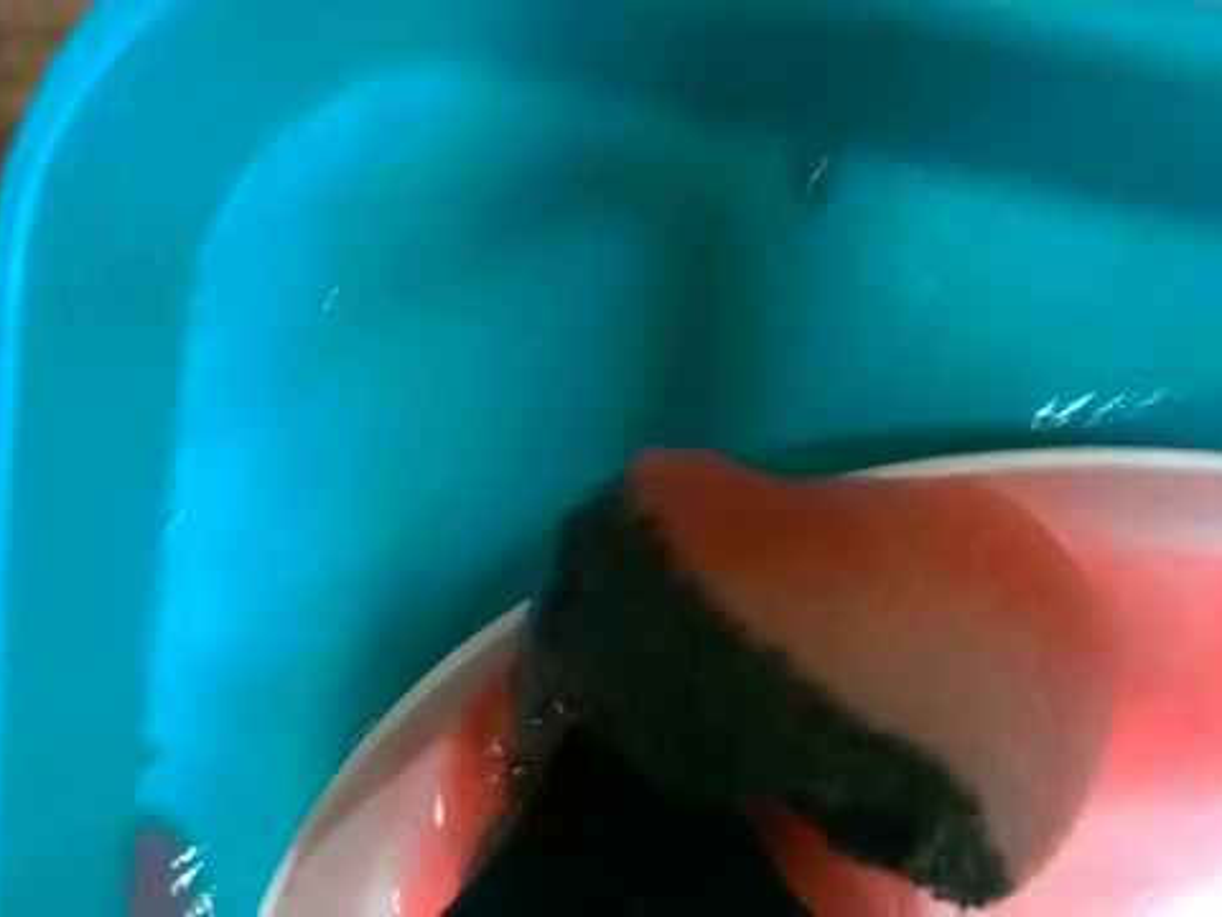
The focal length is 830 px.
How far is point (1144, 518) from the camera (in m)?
0.086
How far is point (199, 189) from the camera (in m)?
0.097
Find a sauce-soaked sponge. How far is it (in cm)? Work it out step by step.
Position in the image: (823, 640)
Edge pixels: (769, 803), (895, 483)
Size in pixels = sqrt((895 - 769)^2 + (803 - 483)^2) = 344 px
Real size: about 3.6 cm
Depth = focal length * real size / size in pixels = 830 * 3.6 / 344 = 8.7 cm
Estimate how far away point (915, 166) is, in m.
0.082
